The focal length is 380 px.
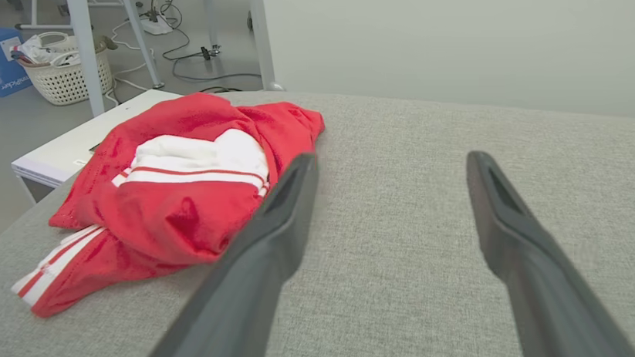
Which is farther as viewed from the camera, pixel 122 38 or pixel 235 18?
pixel 235 18

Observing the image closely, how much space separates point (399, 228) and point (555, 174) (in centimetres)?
15.0

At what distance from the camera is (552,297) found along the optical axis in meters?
0.06

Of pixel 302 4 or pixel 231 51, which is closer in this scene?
pixel 302 4

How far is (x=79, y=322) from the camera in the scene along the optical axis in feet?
0.82

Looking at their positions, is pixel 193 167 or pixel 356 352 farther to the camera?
pixel 193 167

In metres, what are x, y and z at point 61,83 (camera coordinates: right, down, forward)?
(-0.801, -0.303, 1.267)

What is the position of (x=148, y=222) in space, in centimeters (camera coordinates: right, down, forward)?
(-9.2, 2.3, 22.5)

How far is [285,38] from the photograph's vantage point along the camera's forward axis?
0.70m

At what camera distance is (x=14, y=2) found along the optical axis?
7.202 ft

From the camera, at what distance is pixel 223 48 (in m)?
1.68

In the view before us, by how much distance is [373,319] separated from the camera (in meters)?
0.22

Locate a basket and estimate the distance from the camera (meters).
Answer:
(68,82), 1.265 meters

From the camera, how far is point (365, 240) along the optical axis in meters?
0.27

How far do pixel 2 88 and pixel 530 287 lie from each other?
1774 millimetres

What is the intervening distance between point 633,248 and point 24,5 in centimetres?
285.8

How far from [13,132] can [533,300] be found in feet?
4.91

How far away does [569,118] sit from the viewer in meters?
0.38
